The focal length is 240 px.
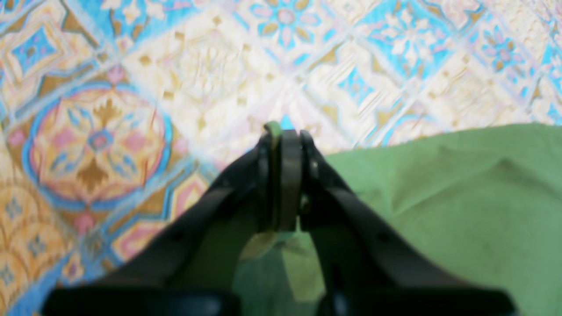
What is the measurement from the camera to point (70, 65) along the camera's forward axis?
16.4 cm

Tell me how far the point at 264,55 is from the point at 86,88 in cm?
12.9

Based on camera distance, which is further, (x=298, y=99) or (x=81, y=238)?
(x=298, y=99)

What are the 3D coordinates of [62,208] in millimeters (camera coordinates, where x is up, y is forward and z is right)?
(-29, 142, -135)

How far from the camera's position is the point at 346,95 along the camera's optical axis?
0.664 feet

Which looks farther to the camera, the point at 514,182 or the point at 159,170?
the point at 514,182

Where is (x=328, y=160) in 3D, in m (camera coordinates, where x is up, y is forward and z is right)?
(0.000, 0.182, 0.033)

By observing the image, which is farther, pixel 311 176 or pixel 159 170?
pixel 159 170

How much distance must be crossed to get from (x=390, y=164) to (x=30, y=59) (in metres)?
0.273

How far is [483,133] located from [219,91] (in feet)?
0.790

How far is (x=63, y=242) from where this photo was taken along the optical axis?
13.8cm

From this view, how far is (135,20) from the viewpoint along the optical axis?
182mm

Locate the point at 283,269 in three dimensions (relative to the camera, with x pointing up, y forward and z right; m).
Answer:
(-0.069, 0.152, -0.001)

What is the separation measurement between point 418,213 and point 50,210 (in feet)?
0.807

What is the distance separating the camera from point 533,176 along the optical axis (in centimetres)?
21.3

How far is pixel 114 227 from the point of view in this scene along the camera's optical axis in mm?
145

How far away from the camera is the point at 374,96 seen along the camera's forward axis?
208 mm

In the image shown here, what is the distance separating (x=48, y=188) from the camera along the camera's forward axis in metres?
0.143

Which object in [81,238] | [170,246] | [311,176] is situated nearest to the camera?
[170,246]

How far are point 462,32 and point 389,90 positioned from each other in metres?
0.130

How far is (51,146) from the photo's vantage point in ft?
0.489

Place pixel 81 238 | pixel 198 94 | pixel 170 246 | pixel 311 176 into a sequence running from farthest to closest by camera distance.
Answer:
pixel 198 94 > pixel 81 238 > pixel 311 176 > pixel 170 246

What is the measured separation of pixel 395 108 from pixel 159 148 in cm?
19.2
